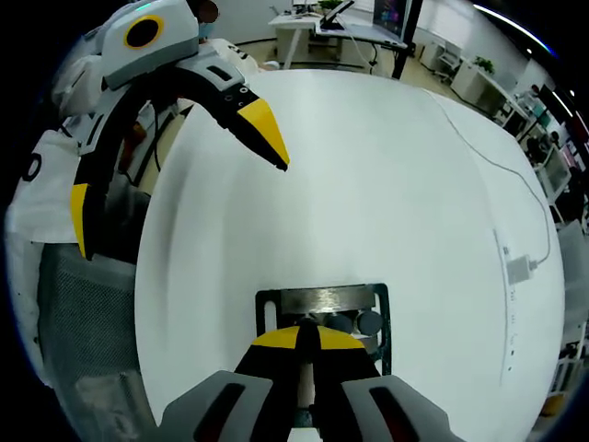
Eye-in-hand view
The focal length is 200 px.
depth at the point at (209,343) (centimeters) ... 16.9
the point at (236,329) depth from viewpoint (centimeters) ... 17.7
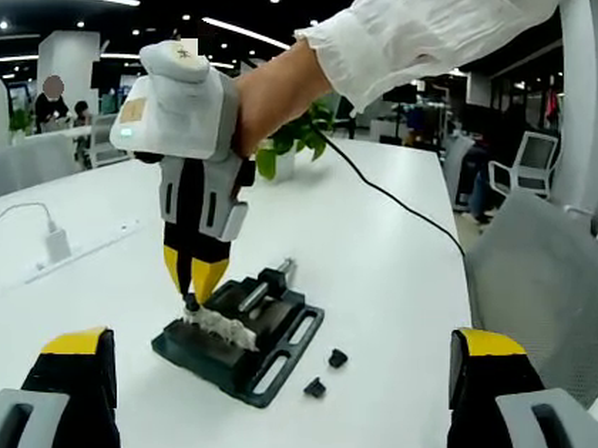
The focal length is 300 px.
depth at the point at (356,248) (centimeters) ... 52.0
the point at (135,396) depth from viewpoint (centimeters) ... 20.7
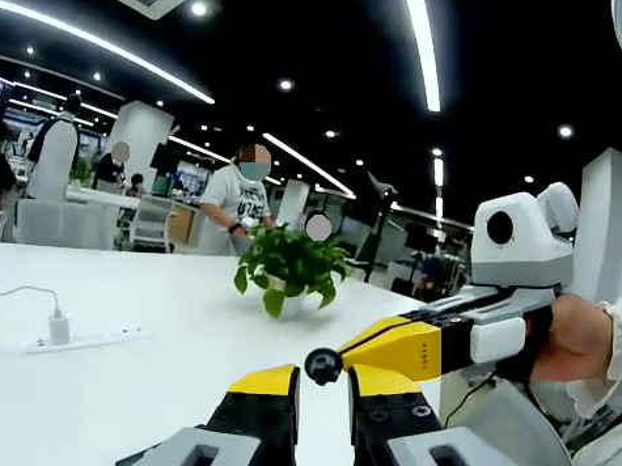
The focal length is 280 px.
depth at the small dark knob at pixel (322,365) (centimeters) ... 11.8
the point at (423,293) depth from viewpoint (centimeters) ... 413.5
